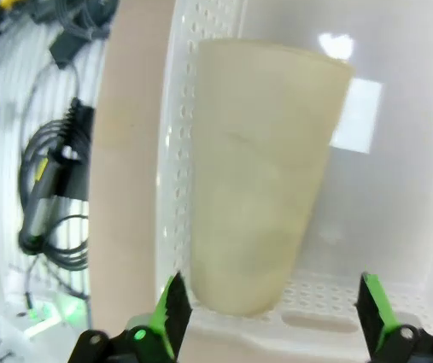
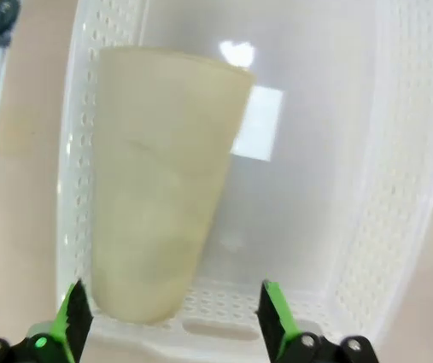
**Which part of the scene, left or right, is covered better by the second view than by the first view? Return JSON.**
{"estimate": "right"}

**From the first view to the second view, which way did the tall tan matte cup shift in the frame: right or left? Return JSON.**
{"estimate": "left"}

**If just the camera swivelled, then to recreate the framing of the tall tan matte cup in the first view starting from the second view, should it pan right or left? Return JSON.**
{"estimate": "left"}

